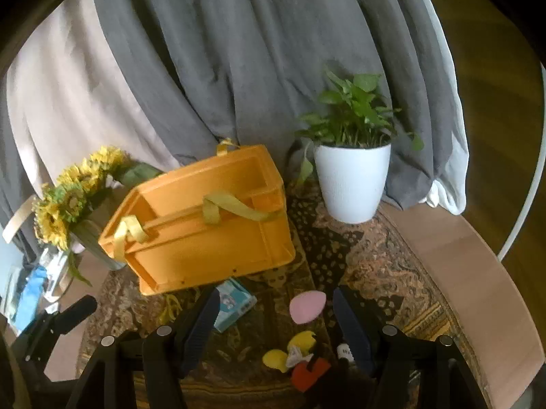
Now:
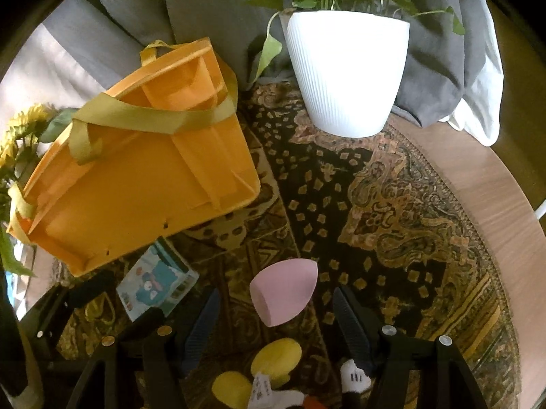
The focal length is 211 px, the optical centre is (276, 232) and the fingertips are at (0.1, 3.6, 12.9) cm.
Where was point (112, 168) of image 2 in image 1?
[216, 230]
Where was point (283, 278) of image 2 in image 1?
[306, 301]
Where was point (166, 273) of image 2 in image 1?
[240, 295]
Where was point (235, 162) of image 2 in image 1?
[283, 238]
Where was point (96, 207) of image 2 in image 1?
[192, 250]
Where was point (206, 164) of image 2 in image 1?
[270, 238]
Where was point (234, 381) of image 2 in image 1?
[277, 353]
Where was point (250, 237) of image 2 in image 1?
[288, 281]
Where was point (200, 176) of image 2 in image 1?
[266, 244]
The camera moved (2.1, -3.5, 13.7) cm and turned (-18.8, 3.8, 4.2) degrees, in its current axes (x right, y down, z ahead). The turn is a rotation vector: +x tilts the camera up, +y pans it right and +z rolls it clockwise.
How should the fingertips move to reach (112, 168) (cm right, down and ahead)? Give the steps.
Same point in image 1: (216, 230)
Lens distortion: too large to triangulate
Estimated depth ~ 11.6 cm
Right of the camera ~ -12.2 cm
Down from the camera ~ -4.8 cm
Offset = (right, down, depth) - fingertips = (-12.2, -4.8, 11.6) - (0.1, 3.6, 12.9) = (-12.3, -8.4, -1.3) cm
Between the fingers? no
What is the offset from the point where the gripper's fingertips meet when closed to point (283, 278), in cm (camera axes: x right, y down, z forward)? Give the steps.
Same point in image 1: (306, 301)
Lens distortion: too large to triangulate
Estimated depth ~ 12.7 cm
Right of the camera = (x - centre x) * depth / focal length = (283 - 276) * 12.7 / 211 = 0.4 cm
Down from the camera = (y - centre y) * depth / focal length = (278 - 232) * 12.7 / 211 = 2.8 cm
Offset = (right, down, depth) - fingertips = (0.4, 2.8, 12.7) - (0.1, 3.6, 12.9) = (0.3, -0.8, -0.2) cm
Between the fingers? yes
